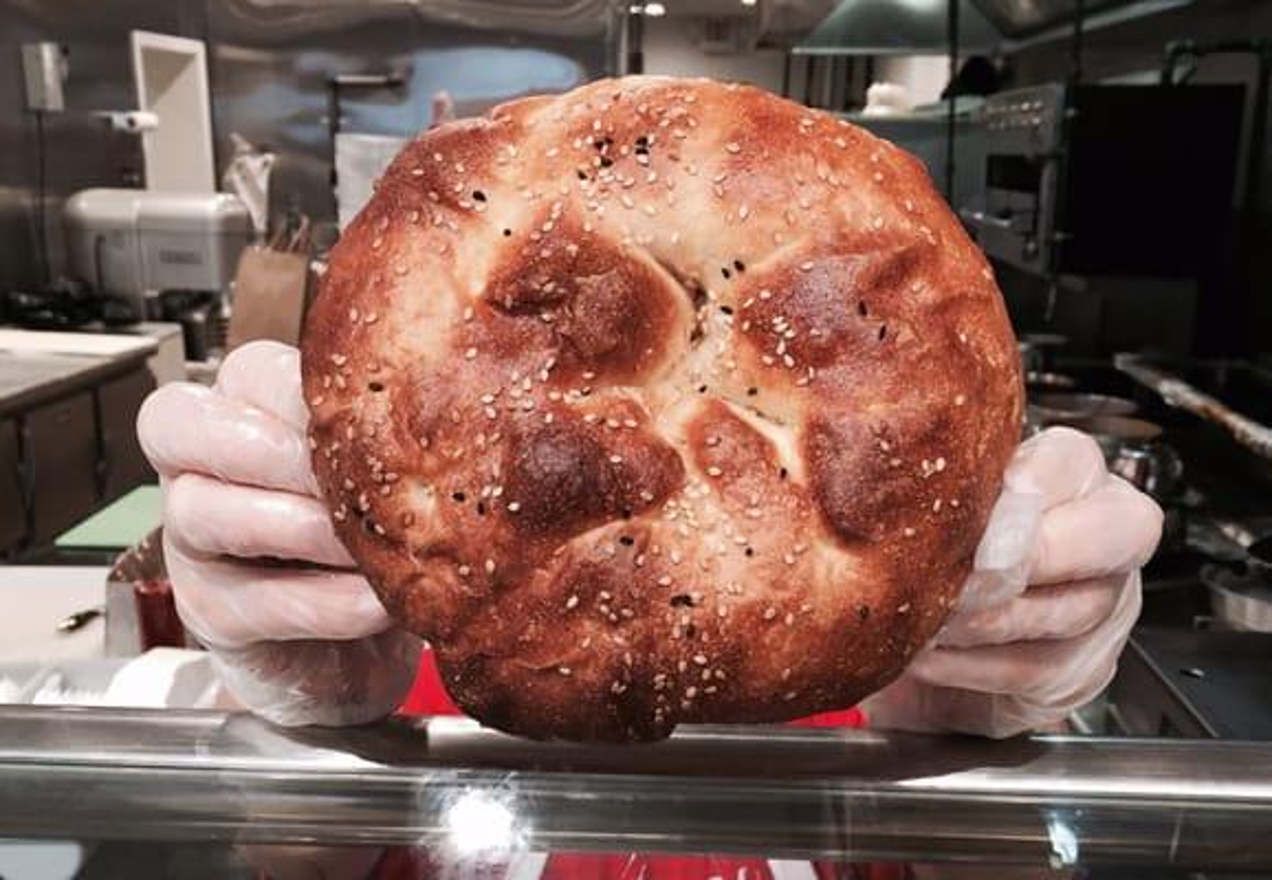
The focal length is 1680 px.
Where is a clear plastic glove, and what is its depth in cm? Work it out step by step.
Position in the image: (269, 551)
Edge pixels: (199, 388), (340, 722)
Apparent span = √((340 - 199)² + (722 - 388)²) = 363 px
Physical span ≈ 12.3 cm
Depth = focal length × physical span / apparent span = 1680 × 12.3 / 363 = 56.9 cm
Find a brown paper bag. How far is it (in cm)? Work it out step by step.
Position in the image: (269, 293)
Edge pixels: (232, 350), (302, 227)
Apparent span = √((302 - 232)² + (350 - 227)²) = 142 px
Physical span ≈ 11.3 cm
Depth = focal length × physical span / apparent span = 1680 × 11.3 / 142 = 133.7 cm
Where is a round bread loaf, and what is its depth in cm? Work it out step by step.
Position in the image: (661, 408)
Edge pixels: (304, 361), (1011, 447)
Apparent span = √((1011 - 304)² + (447 - 361)²) = 712 px
Physical span ≈ 22.1 cm
Depth = focal length × physical span / apparent span = 1680 × 22.1 / 712 = 52.1 cm
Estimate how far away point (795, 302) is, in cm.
52.1
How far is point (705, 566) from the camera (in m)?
0.514
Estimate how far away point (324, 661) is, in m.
0.584
